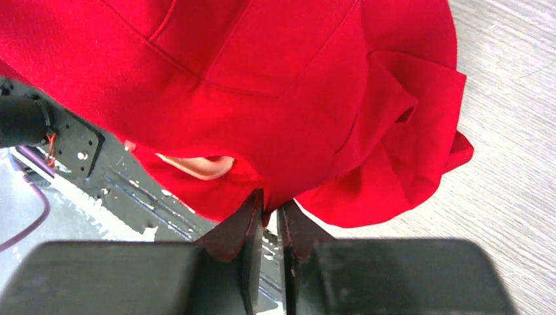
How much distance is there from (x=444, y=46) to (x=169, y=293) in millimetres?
250

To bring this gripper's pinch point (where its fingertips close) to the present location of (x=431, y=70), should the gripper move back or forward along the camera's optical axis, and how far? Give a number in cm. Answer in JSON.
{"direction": "forward", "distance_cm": 6.4}

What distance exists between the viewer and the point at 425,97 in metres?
0.219

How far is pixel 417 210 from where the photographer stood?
0.267 meters

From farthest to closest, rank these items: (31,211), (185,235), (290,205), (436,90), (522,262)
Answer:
(31,211)
(185,235)
(522,262)
(436,90)
(290,205)

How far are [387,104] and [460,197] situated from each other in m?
0.119

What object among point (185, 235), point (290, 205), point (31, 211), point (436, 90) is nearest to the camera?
point (290, 205)

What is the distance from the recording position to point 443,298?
3.0 cm

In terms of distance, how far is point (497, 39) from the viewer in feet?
0.730

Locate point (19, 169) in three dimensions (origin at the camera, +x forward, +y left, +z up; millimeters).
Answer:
(414, 377, -13)

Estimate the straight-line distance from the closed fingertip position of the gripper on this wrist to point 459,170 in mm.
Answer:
195

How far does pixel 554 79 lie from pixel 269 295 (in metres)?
0.335

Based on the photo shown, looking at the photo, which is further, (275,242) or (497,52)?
(275,242)

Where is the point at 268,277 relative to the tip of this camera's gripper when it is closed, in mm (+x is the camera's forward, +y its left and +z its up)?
(179, 4, -117)

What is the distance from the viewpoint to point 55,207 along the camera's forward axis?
407mm

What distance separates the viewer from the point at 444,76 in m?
0.213

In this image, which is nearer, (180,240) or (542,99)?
(542,99)

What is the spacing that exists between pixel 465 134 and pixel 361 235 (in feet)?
0.432

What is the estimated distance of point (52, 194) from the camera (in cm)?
40.4

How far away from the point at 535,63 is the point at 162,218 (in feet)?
1.308

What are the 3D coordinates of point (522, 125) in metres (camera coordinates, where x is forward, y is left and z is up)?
(0.230, -0.203, 0.029)

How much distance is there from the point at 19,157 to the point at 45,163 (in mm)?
51

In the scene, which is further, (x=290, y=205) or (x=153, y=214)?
(x=153, y=214)

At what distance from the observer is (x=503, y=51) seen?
0.223 metres

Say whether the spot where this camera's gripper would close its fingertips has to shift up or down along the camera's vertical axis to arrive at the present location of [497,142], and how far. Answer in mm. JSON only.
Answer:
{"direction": "up", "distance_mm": 33}

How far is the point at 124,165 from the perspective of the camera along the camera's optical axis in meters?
0.357

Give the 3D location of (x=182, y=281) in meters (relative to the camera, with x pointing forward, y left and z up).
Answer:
(0.035, 0.011, -0.015)
